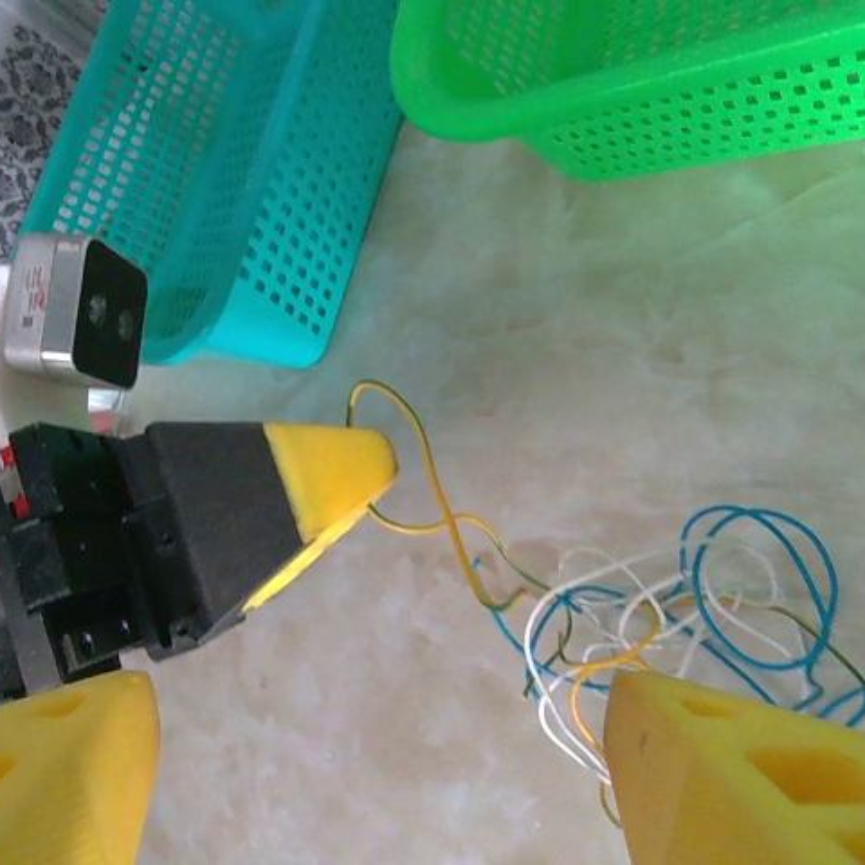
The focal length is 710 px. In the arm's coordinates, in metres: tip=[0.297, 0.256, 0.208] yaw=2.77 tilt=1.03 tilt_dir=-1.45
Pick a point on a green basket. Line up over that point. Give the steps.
Green basket: pixel (620, 89)
Where the gripper would land: (743, 729)
Gap right in the image ~ 0.024 m (measured parallel to the ground, though from here the point appears left of the landing spot)
Gap up in the image ~ 0.187 m
Image right, in the arm's axes = (cos(yaw), sin(yaw)) = (cos(2.77), sin(2.77)) = (-0.932, 0.363)
Image up, in the arm's axes = (-sin(yaw), cos(yaw)) = (-0.363, -0.932)
Move = gap right * image right + gap up * image up = 0.024 * (-0.932, 0.363) + 0.187 * (-0.363, -0.932) = (-0.090, -0.166) m
New position = tip + move = (0.297, 0.256) + (-0.090, -0.166) = (0.207, 0.090) m
Distance to move = sqrt((-0.090)**2 + (-0.166)**2) = 0.189 m
Already lined up (within 0.02 m)? 0.189 >= 0.02, so no
